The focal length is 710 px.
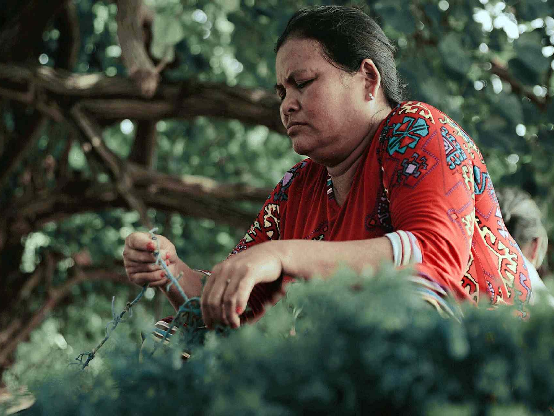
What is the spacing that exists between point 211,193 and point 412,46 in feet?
4.90

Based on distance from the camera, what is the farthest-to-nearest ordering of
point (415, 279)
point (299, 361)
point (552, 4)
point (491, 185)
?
point (552, 4)
point (491, 185)
point (415, 279)
point (299, 361)

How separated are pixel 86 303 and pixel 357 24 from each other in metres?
4.74

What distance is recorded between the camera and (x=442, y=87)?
263 centimetres

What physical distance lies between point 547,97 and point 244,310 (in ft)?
8.02

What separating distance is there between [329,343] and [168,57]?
2836 mm

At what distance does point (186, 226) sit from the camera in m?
5.40

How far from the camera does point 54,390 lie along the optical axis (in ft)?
2.18

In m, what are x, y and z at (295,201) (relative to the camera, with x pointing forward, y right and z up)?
(1.68, 0.04, 0.02)

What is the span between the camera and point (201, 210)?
421cm

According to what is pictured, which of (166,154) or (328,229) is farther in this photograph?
(166,154)

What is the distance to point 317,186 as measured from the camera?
1651mm

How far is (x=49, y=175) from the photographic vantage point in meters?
4.99

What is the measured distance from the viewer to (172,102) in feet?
12.2

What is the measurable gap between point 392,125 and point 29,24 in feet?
10.9

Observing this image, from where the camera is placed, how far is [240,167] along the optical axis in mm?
5299

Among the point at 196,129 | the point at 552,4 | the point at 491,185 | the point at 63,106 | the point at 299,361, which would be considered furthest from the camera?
the point at 196,129

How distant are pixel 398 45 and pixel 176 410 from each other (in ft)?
9.57

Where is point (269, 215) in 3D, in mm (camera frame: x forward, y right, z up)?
(1735, -18, -19)

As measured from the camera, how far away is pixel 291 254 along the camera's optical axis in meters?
1.02

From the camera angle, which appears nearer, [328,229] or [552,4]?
[328,229]

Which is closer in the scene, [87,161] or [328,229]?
[328,229]

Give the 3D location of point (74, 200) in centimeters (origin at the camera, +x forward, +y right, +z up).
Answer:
(428, -122, 5)
